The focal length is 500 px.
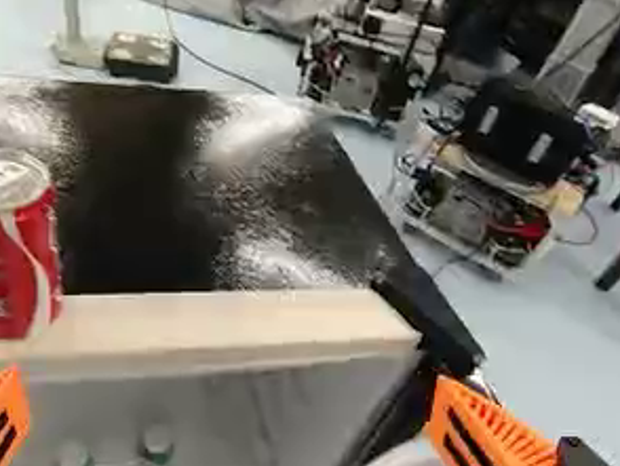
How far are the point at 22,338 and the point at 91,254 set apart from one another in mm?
91

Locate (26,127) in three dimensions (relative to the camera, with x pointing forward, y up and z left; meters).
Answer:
(0.469, 0.104, 0.279)

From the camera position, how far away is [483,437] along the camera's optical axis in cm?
15.1

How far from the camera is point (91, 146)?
471 millimetres

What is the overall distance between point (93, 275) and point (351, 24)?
2.225 meters

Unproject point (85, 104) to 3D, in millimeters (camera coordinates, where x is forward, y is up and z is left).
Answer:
(527, 139, 243)

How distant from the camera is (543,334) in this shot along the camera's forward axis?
5.794 feet

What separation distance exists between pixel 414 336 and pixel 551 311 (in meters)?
1.667

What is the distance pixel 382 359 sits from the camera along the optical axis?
1.373 ft

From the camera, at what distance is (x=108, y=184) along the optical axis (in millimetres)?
432

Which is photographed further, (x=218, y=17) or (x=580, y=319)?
(x=218, y=17)

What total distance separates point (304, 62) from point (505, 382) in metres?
1.530

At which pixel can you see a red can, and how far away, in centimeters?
(1, 247), 24.7 centimeters

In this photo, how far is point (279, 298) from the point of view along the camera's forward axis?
1.235 ft

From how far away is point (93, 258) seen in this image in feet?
1.180

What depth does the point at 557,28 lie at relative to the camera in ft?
7.922

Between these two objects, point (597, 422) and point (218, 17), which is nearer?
point (597, 422)

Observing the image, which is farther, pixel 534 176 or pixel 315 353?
pixel 534 176
